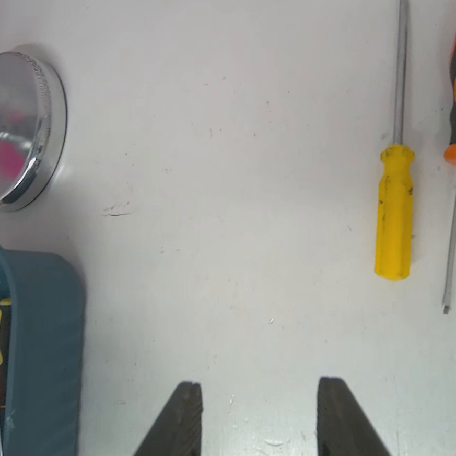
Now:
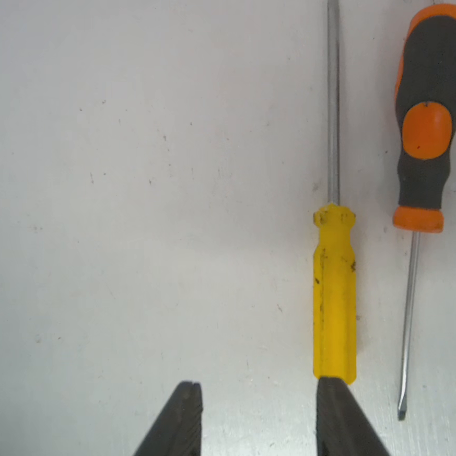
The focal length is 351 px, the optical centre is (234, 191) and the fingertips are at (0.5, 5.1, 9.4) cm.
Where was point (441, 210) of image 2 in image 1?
out of view
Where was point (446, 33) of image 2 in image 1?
out of view
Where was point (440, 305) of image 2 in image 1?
out of view
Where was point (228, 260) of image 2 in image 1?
[310, 191]
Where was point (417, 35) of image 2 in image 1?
out of view
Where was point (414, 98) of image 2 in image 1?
out of view
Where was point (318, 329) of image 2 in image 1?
[380, 235]
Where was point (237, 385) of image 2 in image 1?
[312, 288]
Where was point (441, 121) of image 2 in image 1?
out of view
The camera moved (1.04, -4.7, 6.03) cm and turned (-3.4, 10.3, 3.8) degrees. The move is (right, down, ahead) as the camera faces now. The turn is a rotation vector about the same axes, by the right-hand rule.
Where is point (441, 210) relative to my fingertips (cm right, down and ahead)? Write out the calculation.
In image 1: out of view, so can't triangulate
Estimated depth: about 13.7 cm
Right of the camera = (x - centre x) * depth / focal length = (441 - 234) * 13.7 / 351 = 8.1 cm
Down from the camera = (y - centre y) * depth / focal length = (210 - 191) * 13.7 / 351 = 0.7 cm
Offset = (right, down, depth) - fingertips = (8.1, 0.7, 13.7) - (0.5, 5.1, 9.4) = (7.6, -4.4, 4.3) cm
Between the fingers? no
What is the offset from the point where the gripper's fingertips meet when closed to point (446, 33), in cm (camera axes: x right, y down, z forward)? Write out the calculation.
In image 1: out of view, so can't triangulate
Estimated depth: about 12.8 cm
Right of the camera: about 7.7 cm
Down from the camera: about -5.4 cm
Offset = (right, down, depth) - fingertips = (7.7, -5.4, 12.8) - (0.5, 5.1, 9.4) = (7.2, -10.5, 3.4) cm
Between the fingers? no
